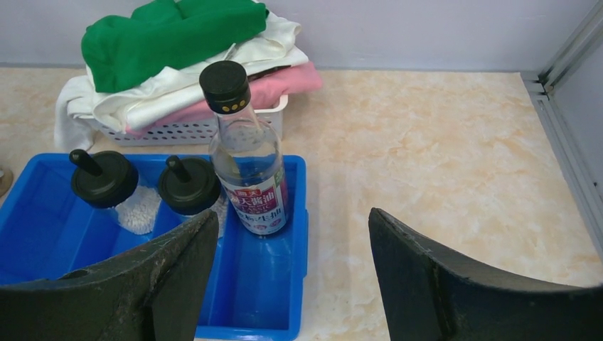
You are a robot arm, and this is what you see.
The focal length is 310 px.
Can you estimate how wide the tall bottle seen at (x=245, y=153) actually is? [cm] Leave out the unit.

6.1

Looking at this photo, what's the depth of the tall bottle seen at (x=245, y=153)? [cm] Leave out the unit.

25.2

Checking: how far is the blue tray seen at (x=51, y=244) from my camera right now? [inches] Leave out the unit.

15.8

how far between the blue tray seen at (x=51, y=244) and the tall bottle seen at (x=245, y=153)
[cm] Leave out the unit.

34.0

